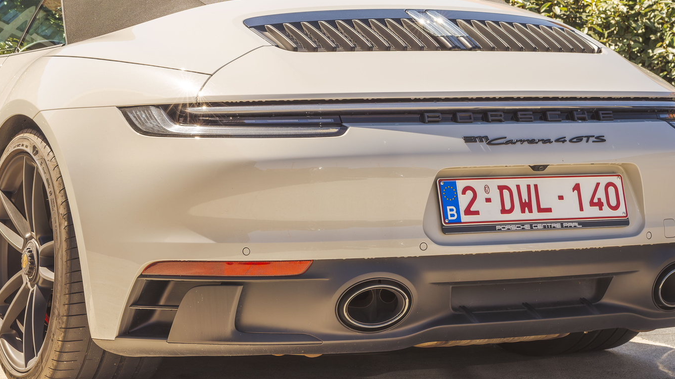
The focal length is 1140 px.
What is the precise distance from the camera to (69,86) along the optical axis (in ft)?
10.1

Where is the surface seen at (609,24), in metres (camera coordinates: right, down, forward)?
(1.62, -0.99, 6.92)

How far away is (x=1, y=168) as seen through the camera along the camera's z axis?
3359mm

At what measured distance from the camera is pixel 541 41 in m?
3.24

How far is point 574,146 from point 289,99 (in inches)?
29.7

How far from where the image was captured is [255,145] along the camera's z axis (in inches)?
106

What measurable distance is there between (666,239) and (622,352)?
1190mm

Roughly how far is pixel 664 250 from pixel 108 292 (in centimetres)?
146

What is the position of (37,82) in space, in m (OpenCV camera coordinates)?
(-0.86, -0.31, 3.24)

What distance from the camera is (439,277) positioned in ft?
9.20

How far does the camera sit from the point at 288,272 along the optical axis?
2.74 metres

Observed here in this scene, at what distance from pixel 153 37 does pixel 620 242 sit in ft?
4.41

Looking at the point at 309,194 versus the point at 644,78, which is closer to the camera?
the point at 309,194

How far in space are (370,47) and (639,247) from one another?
2.86 ft

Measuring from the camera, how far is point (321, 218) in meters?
2.72

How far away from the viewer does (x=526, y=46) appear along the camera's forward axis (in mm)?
3183

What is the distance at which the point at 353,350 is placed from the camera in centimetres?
281

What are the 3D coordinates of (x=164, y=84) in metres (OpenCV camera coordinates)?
(-0.43, -0.26, 2.83)

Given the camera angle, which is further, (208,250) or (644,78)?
(644,78)

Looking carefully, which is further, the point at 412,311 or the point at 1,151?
the point at 1,151

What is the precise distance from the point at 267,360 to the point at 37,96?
1.26 m
